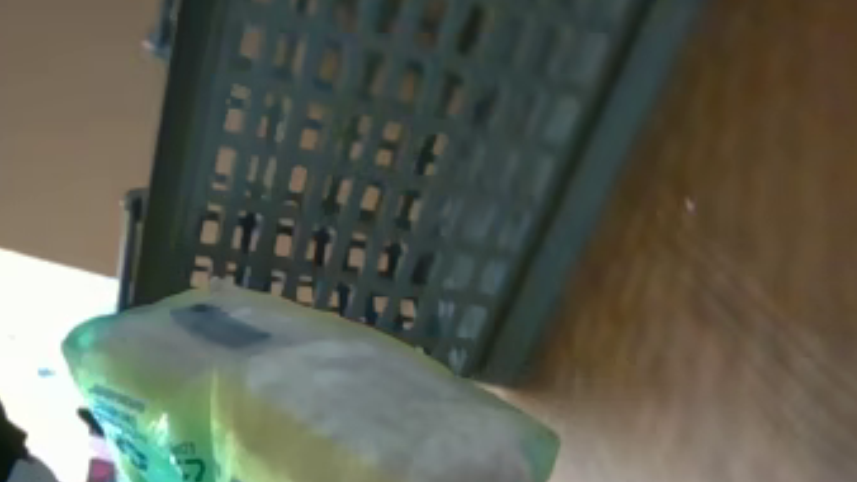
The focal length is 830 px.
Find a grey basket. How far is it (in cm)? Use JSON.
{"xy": [437, 19], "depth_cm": 44.7}
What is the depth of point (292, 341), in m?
0.10
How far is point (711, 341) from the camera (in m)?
0.38
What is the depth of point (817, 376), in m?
0.31
